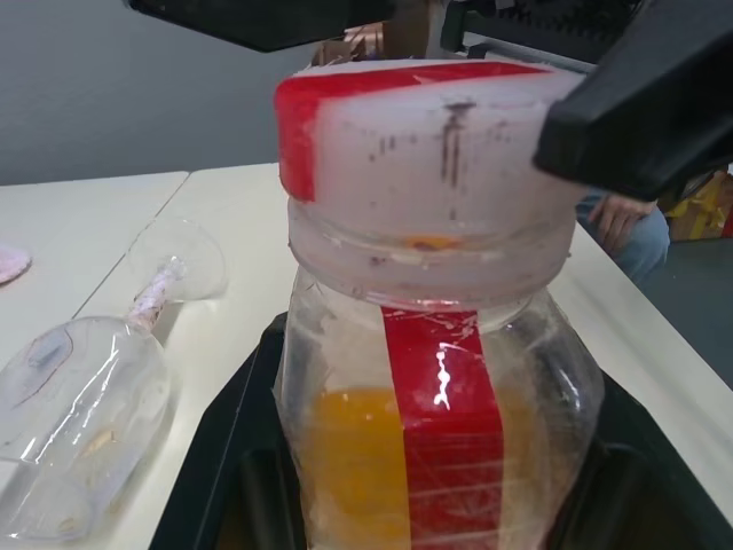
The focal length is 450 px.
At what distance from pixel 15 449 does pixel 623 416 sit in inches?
10.11

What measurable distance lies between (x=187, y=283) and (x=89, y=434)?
148mm

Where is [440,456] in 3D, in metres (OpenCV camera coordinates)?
(0.009, 0.022, 0.056)

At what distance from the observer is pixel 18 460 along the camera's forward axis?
210 mm

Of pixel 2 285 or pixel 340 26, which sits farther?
pixel 2 285

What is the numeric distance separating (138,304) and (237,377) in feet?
0.863

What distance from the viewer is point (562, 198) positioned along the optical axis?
0.056 meters

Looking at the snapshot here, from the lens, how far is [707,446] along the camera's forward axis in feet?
0.675

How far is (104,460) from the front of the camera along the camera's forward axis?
0.212 meters

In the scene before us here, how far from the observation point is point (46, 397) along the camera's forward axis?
22.0cm

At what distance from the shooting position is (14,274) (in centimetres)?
38.7

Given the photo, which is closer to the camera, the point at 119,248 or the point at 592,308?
the point at 592,308

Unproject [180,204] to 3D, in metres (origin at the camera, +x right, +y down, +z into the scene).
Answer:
(-0.205, -0.081, 0.492)

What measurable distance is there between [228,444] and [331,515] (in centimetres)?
1.8

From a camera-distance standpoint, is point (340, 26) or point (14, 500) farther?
point (14, 500)

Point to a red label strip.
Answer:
(446, 424)

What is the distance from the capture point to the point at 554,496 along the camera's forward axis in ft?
0.201

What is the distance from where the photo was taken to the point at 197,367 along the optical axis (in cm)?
26.9
